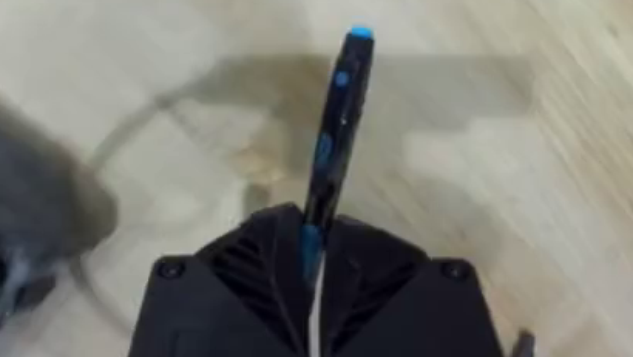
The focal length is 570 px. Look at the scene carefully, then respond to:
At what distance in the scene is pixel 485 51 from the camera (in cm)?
28.9

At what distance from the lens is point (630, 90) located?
30.2 cm

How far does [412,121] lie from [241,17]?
10.0 cm

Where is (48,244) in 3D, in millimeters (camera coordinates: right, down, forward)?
(-117, 29, 244)

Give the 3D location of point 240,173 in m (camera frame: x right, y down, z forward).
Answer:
(-0.039, -0.002, 0.284)

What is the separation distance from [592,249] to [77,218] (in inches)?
10.76

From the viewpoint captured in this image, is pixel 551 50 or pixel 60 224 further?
pixel 551 50

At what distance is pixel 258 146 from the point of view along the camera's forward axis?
0.930ft

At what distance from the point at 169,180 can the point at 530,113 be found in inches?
7.45

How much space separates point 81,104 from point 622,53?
276 millimetres

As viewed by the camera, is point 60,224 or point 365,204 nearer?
point 60,224

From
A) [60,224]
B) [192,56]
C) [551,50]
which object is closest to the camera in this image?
[60,224]

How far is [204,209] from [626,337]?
24.9cm

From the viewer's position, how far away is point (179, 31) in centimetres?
27.1

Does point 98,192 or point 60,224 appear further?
point 98,192

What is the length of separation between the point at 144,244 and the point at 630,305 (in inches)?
10.66

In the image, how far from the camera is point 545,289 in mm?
314

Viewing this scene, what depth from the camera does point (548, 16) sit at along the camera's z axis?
11.44 inches

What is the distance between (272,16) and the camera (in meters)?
0.274

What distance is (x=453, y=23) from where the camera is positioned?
28.5 centimetres

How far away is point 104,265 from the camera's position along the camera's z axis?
284mm

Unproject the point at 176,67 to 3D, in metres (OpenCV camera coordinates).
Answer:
(-0.068, -0.054, 0.273)

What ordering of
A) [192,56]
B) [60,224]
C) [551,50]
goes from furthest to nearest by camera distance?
[551,50], [192,56], [60,224]
